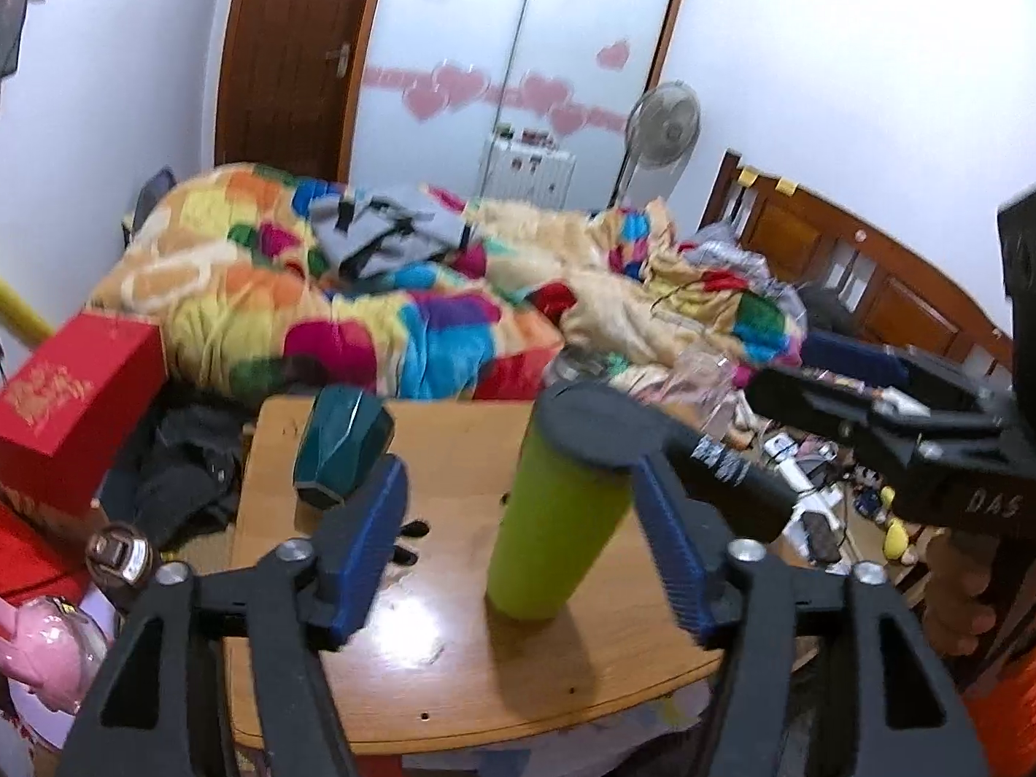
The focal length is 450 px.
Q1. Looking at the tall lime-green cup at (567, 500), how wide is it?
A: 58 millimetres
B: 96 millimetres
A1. A

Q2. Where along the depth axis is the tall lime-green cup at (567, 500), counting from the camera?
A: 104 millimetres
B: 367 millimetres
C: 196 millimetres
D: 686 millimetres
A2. C

